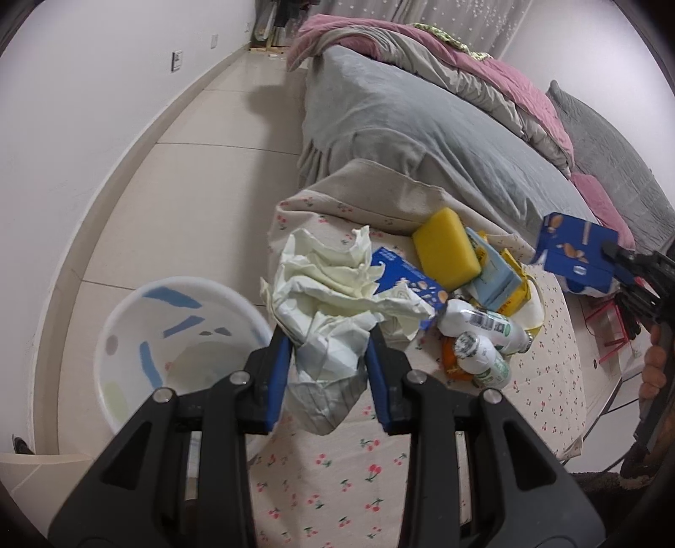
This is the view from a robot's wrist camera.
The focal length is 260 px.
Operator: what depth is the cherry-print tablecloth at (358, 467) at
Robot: 16.5 centimeters
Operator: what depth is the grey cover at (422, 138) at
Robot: 25.3 centimeters
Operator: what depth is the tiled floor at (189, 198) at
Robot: 64.3 centimeters
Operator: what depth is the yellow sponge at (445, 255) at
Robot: 25.0 centimeters
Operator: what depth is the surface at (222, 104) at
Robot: 97.5 centimeters
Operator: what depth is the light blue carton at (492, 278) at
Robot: 21.5 centimeters
